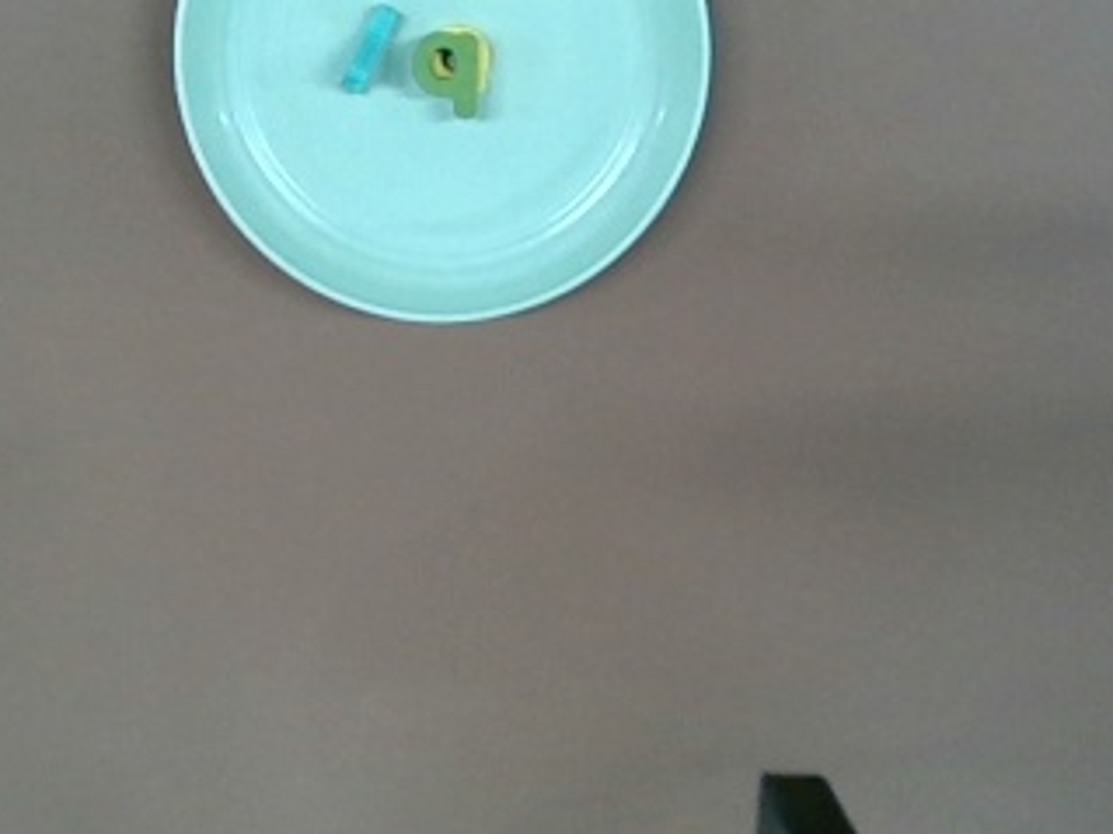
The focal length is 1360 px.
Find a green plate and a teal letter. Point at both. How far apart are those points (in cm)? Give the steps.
Green plate: pixel (333, 204), depth ≈ 53.4 cm
Teal letter: pixel (371, 50), depth ≈ 51.0 cm
Offset across the image ≈ 5.9 cm
Depth offset = 53.4 − 51.0 = 2.4 cm
Straight-line distance = √(offset across the image² + depth offset²) = √(5.9² + 2.4²) = 6.4 cm
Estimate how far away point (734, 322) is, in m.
0.556
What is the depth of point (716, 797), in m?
0.623
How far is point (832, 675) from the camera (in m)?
0.605
